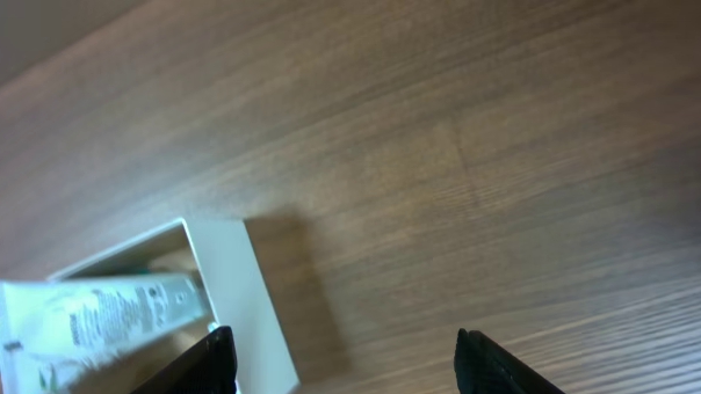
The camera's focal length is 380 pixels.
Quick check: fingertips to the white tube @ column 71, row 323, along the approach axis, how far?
10.7 centimetres.
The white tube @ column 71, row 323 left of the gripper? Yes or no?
Yes.
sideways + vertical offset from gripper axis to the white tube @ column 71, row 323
17.6 centimetres left, 9.0 centimetres down.
